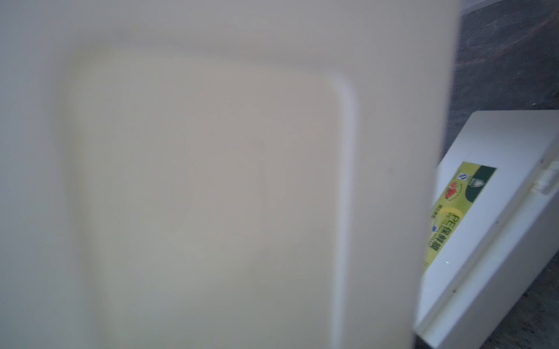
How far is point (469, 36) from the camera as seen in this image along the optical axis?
39.9cm

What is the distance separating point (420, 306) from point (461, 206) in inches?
4.35

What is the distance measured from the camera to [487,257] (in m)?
0.189

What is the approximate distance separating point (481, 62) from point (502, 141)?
10.06 inches

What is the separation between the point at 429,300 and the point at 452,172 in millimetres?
141

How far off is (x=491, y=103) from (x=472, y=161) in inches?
7.12

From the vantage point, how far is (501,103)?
11.93 inches

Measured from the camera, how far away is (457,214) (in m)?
0.215

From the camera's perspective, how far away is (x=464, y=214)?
0.210 metres

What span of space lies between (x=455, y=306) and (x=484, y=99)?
1.054 ft

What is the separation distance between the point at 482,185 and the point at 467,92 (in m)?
0.249

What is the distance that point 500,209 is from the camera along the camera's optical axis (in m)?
0.187

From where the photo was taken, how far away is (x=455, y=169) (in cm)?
23.6

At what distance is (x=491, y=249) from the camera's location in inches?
7.43

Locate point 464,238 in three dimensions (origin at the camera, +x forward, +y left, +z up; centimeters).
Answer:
(20.1, -19.9, -6.1)

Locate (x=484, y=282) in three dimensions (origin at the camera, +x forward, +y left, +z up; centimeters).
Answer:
(18.6, -20.2, -9.6)

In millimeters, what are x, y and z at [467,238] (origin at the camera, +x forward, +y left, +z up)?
(199, -200, -60)

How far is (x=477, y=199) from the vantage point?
206 millimetres
